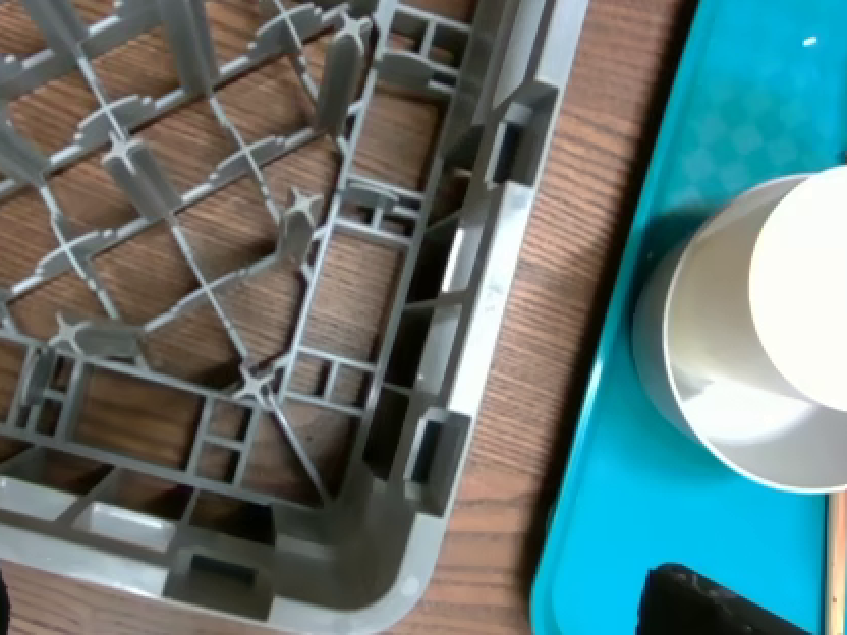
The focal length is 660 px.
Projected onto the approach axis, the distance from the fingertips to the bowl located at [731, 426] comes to 17.4 centimetres.
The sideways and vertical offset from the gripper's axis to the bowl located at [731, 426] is 17.7 centimetres to the right and 8.1 centimetres down.
